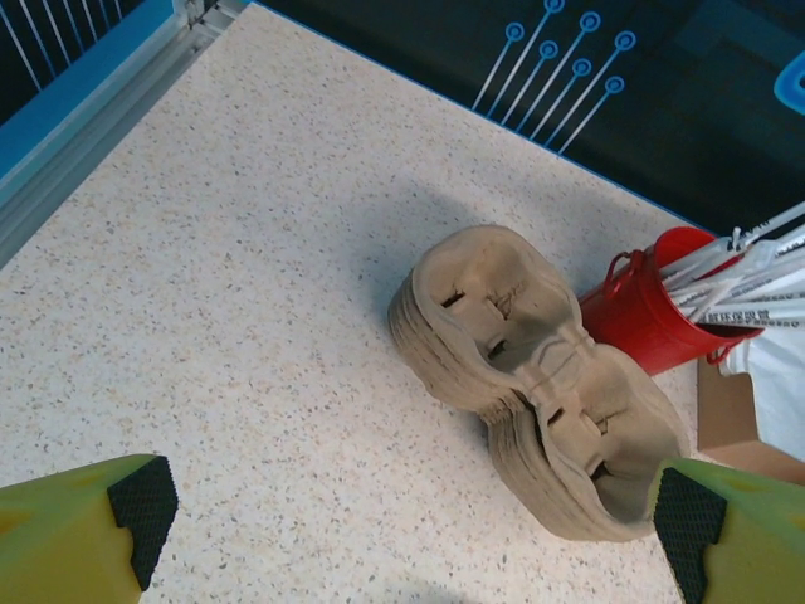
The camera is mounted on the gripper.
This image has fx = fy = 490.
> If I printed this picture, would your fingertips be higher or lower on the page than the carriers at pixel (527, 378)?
Lower.
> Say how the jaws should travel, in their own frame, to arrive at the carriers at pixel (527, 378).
Right 7.2 cm, down 10.5 cm, forward 18.0 cm.
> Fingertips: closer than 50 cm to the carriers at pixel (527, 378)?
Yep.
